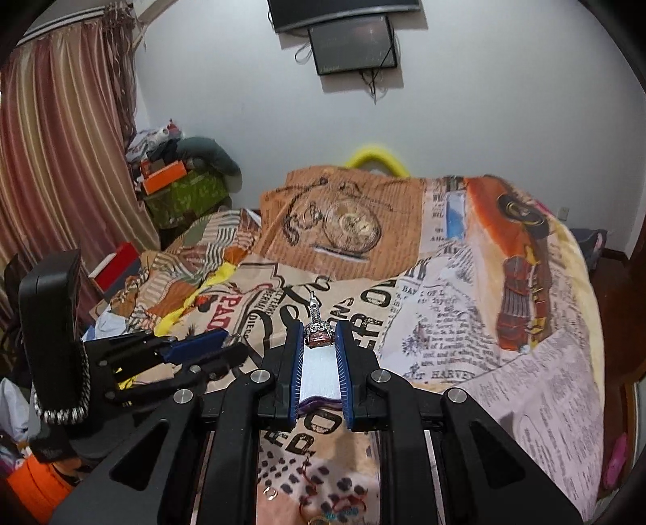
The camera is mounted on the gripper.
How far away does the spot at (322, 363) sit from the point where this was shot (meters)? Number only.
0.255
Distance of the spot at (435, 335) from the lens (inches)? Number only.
10.2
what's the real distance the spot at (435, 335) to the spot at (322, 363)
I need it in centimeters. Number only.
13.4
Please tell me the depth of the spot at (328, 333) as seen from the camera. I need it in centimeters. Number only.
12.5
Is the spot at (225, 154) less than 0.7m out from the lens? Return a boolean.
False
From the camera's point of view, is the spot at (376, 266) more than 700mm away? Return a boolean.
False
